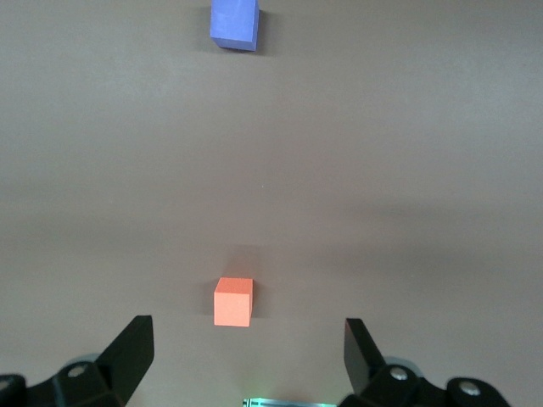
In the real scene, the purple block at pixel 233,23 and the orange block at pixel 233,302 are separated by 0.432 m, point to point.
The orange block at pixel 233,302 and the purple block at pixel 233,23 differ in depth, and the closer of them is the purple block.
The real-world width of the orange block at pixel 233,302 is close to 0.066 m.
